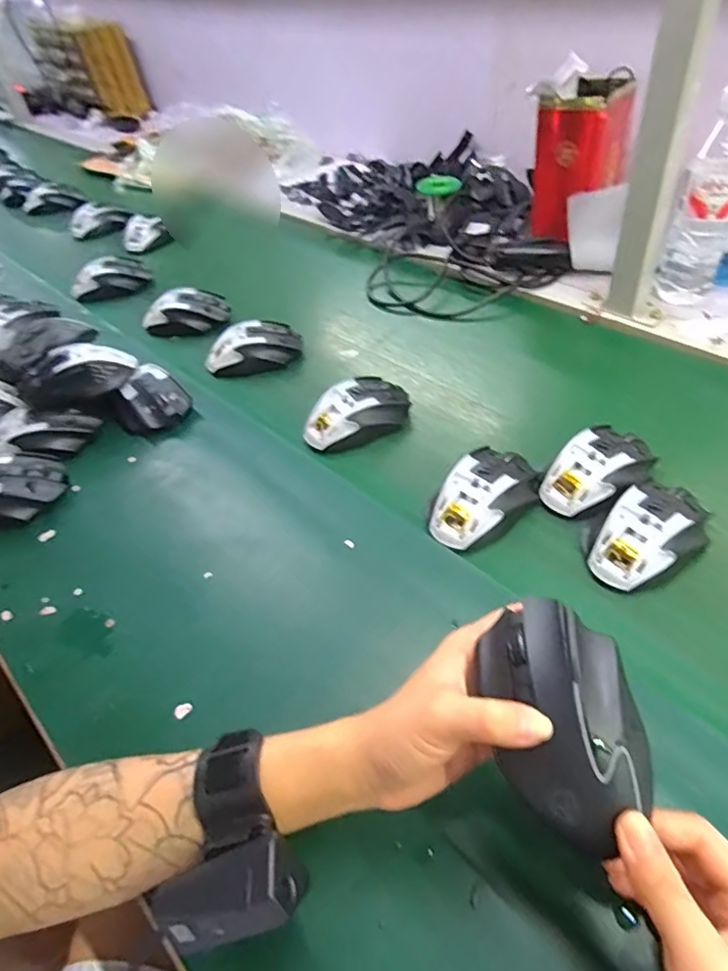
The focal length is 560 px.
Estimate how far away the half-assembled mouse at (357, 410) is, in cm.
58.7
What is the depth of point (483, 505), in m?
0.475
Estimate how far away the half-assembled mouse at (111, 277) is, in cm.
89.1
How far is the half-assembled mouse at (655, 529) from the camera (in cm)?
45.0
